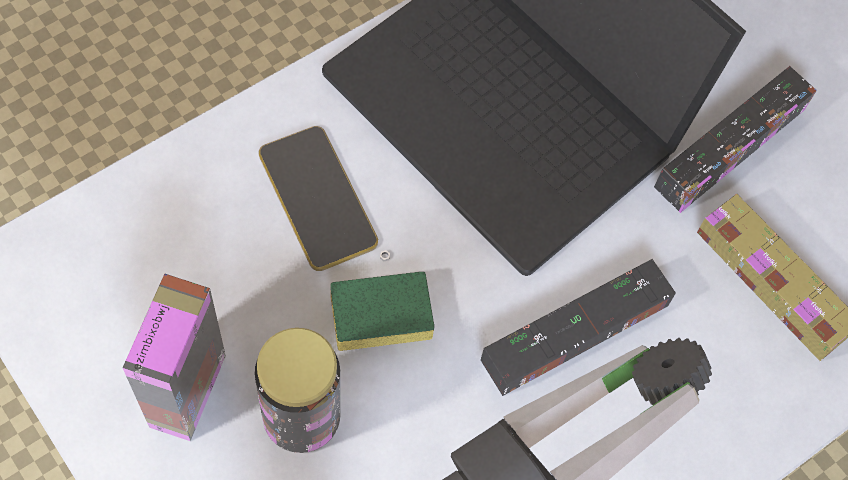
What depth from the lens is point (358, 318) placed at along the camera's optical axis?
130.5cm

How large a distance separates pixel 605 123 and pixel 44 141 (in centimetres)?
101.8

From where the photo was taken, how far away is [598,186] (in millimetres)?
1404

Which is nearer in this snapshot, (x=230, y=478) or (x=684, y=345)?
(x=684, y=345)

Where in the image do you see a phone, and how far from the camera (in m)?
(318,198), 1.384 m

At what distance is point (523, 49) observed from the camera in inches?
57.84

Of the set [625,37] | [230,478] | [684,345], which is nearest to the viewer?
[684,345]

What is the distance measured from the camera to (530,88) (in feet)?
4.751

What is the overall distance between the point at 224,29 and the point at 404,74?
81.5cm

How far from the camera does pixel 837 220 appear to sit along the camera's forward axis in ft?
4.646

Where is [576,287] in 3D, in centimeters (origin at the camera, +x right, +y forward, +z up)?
(15.6, 136.7, -4.9)

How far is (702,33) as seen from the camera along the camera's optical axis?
129.6 cm

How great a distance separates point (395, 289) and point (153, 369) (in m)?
0.286

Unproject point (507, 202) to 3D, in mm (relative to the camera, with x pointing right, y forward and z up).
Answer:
(87, 1390, 39)

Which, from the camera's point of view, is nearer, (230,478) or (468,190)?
(230,478)

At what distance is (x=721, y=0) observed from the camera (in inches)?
60.09

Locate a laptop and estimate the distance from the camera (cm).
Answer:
[536,103], 144.1 cm

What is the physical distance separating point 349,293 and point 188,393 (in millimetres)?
197

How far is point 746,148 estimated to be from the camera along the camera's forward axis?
1.397m
